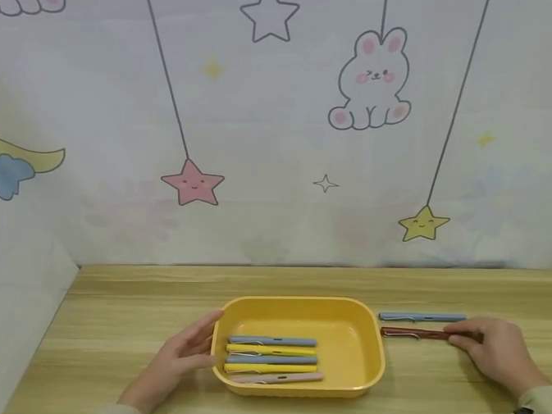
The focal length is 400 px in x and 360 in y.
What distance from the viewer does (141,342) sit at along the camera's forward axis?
2.107 feet

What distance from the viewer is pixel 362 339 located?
0.613 meters

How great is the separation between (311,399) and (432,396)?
0.173 metres

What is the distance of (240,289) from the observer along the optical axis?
0.724 m

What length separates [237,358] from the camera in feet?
1.957

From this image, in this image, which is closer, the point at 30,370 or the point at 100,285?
the point at 30,370

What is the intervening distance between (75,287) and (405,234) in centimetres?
61.8

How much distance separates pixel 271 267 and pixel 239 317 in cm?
18.1

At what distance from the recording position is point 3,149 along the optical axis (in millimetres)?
610

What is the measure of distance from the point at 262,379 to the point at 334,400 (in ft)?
0.359

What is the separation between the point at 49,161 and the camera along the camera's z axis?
2.067ft

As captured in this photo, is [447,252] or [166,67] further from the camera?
[447,252]

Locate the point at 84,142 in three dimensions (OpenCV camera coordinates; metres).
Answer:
(-0.294, -0.108, 0.612)

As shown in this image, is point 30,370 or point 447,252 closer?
point 30,370

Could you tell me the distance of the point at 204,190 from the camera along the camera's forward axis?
0.681 metres

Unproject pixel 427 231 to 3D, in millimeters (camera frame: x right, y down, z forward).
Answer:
(273, 51, 738)

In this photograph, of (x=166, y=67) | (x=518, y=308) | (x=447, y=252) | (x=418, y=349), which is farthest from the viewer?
(x=447, y=252)

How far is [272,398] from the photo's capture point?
1.836 feet

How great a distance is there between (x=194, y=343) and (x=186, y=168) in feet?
1.005

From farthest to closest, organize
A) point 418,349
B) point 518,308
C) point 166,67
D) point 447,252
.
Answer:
point 447,252
point 518,308
point 418,349
point 166,67

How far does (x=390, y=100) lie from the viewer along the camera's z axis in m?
0.565

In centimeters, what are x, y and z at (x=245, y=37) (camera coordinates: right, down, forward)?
(-3.8, -23.1, 51.2)

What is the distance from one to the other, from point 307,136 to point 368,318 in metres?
0.317
